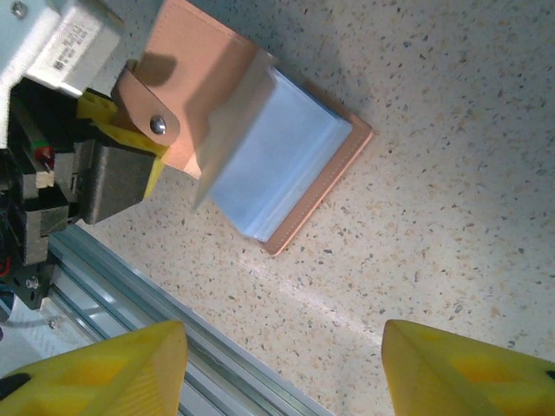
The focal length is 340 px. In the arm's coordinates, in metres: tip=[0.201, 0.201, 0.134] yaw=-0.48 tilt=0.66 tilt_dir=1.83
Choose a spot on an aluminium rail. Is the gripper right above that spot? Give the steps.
Aluminium rail: at (158, 300)
Spot straight below the gripper: (379, 269)
Offset right in the picture ≈ -0.190 m
Offset up in the picture ≈ -0.039 m
Picture right, in the arm's axes = (cos(yaw), sin(yaw)) = (cos(-0.48), sin(-0.48)) = (0.887, -0.462)
Picture up, in the arm's axes = (-sin(yaw), cos(yaw)) = (0.462, 0.887)
Move = offset right × picture right + offset up × picture up = -0.190 × (0.887, -0.462) + (-0.039) × (0.462, 0.887) = (-0.187, 0.053) m
Goal = tip + move = (0.201, 0.201) + (-0.187, 0.053) = (0.014, 0.254) m
Length of the move = √((-0.187)² + 0.053²) = 0.194 m
Lined up (within 0.02 m)? 0.194 ≥ 0.02, so no
